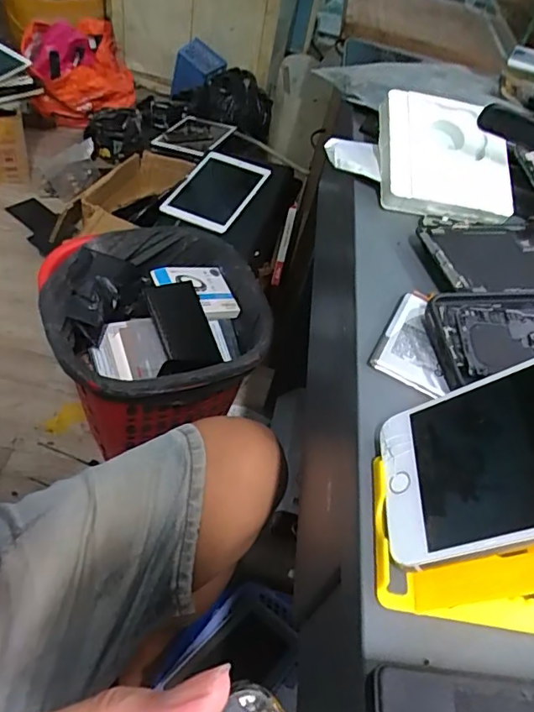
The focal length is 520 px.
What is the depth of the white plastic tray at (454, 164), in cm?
41.5
